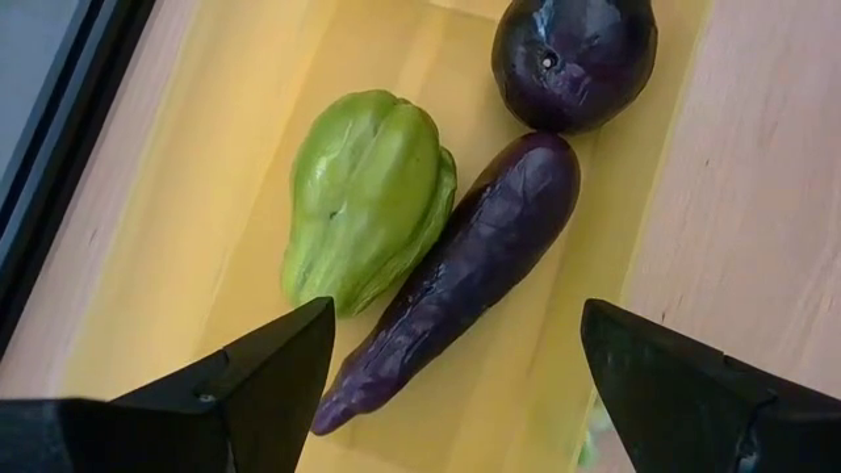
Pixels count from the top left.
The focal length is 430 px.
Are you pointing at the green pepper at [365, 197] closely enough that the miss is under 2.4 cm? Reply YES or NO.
NO.
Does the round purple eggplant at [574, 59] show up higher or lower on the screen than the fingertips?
Higher.
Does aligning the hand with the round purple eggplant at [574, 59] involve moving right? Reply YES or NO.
YES.
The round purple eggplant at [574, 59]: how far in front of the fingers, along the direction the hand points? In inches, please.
3 in.
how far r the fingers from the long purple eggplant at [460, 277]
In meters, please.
0.07 m.
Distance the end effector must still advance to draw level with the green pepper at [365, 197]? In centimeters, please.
6 cm.
